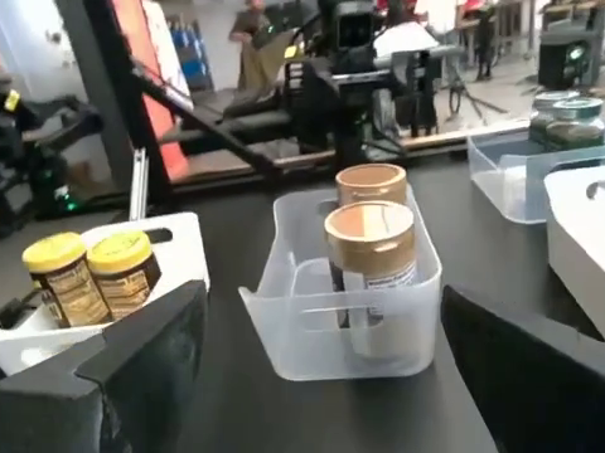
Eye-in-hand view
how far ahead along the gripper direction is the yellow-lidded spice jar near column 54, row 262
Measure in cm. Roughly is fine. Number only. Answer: 18
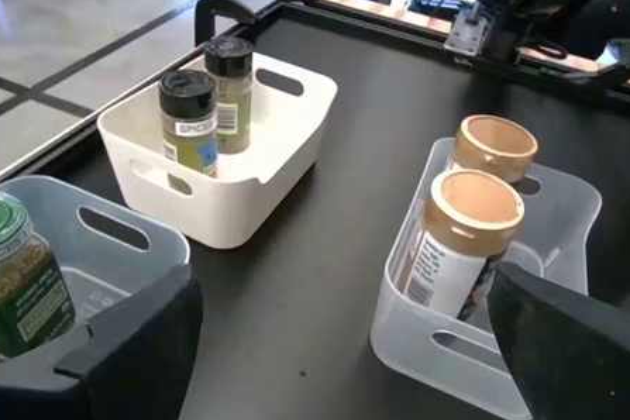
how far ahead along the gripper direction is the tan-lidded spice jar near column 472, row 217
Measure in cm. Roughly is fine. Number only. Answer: 17
